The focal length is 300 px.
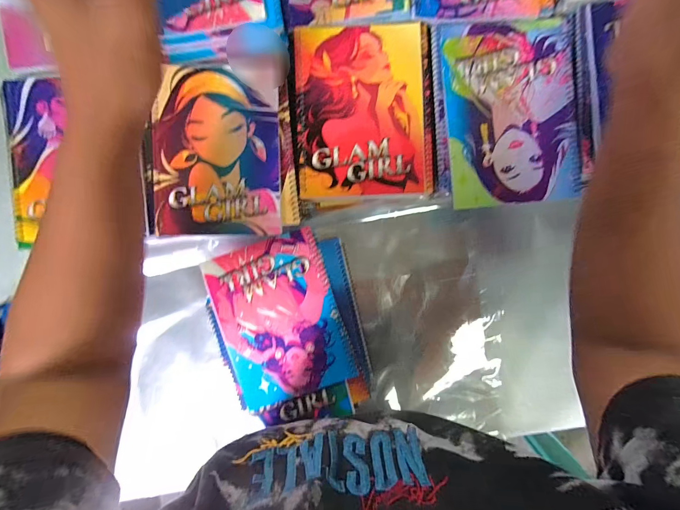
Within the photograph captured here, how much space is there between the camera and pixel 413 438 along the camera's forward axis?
0.241m

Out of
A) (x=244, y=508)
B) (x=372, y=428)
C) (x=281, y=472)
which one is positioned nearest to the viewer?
(x=244, y=508)

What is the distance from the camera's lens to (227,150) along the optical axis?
354 mm

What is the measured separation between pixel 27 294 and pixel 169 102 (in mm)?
254

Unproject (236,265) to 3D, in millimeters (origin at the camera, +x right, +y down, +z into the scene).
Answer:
(-131, 14, 382)

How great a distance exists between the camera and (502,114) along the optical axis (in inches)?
13.91

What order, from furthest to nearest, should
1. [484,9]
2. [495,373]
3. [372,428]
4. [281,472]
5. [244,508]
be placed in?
[495,373]
[484,9]
[372,428]
[281,472]
[244,508]

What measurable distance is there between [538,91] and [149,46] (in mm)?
389

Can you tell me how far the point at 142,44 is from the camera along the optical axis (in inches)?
6.46

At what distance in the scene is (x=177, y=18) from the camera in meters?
0.347

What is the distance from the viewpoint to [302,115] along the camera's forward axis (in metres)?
0.351

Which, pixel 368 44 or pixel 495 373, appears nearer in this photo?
pixel 368 44

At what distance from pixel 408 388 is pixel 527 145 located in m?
0.339

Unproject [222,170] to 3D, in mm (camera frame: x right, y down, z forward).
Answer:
(-138, -99, 355)

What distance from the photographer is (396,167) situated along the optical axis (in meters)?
0.356

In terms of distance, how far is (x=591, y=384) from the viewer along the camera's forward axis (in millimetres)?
242

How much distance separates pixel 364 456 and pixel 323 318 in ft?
0.557

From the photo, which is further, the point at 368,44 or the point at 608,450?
the point at 368,44

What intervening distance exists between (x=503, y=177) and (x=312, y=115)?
0.235 m

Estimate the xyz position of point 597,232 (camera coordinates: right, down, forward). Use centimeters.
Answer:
(20.3, -1.8, 23.9)

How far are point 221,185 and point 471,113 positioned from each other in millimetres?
305

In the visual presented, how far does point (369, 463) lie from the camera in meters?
0.224

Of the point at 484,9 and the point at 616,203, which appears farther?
the point at 484,9
